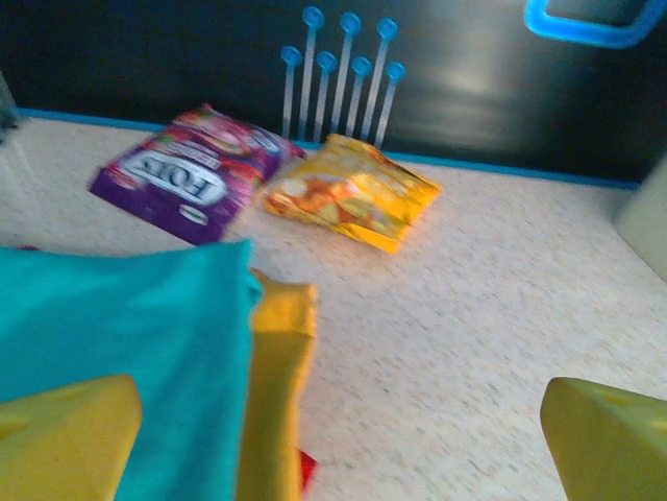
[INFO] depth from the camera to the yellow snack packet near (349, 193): 0.361 metres
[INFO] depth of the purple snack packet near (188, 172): 0.352 metres
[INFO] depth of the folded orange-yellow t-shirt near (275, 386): 0.189 metres
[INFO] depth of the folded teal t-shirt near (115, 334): 0.173 metres
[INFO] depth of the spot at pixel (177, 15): 0.386 metres
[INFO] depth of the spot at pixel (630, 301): 0.363 metres
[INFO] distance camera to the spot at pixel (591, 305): 0.352 metres
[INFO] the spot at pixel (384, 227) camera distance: 0.342 metres
